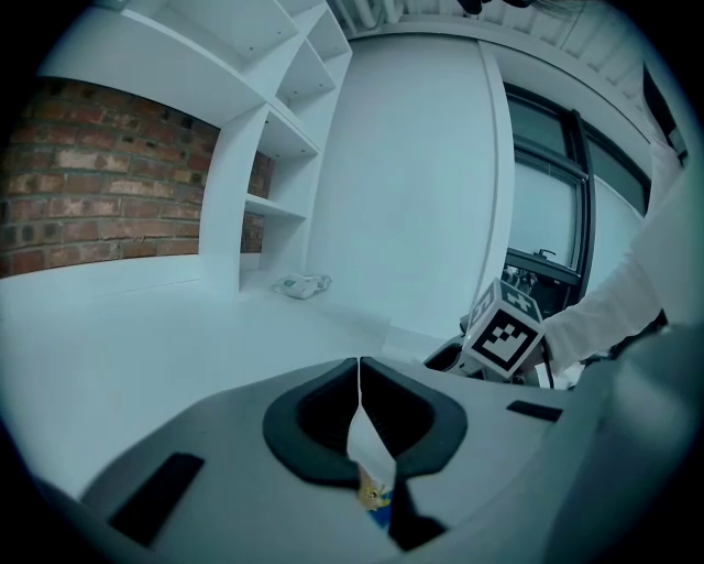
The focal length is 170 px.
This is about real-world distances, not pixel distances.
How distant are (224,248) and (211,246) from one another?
75mm

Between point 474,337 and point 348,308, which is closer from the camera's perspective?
point 474,337

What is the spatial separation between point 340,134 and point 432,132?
0.479 m

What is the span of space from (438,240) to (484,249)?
23.0 cm

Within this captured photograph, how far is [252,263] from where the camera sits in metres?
0.620

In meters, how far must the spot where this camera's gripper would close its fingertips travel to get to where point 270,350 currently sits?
0.173

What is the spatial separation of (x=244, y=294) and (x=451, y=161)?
3.202 ft

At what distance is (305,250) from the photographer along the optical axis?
59.5 centimetres

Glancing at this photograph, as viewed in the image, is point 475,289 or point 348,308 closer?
point 348,308

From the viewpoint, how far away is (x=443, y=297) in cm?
72.9

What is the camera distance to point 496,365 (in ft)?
0.391

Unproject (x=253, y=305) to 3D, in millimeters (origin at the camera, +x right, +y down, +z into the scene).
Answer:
(-225, 59, 336)

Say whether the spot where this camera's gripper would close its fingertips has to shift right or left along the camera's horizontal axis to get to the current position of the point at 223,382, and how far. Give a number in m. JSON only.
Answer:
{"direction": "left", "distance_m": 0.150}

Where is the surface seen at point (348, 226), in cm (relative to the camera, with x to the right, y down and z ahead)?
(-3.1, -26.0, 79.4)

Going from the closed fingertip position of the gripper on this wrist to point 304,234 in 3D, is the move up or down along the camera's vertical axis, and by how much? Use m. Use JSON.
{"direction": "up", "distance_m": 0.215}

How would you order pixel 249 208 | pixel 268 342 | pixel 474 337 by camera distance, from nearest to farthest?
1. pixel 474 337
2. pixel 268 342
3. pixel 249 208

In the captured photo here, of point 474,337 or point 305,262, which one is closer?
point 474,337

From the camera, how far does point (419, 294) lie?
0.755m

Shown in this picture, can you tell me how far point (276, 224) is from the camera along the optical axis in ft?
1.956

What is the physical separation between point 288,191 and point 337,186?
302 mm

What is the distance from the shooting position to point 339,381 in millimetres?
83

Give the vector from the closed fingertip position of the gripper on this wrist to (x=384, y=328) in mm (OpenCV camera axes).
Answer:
(59, 58, 251)

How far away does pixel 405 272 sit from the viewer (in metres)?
0.757

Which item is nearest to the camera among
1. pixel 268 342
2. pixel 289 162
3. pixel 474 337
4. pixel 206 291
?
pixel 474 337

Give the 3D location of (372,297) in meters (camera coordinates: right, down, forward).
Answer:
(0.089, 0.093, 0.817)

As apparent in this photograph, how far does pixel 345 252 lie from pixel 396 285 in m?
0.295

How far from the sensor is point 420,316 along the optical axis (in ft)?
2.525
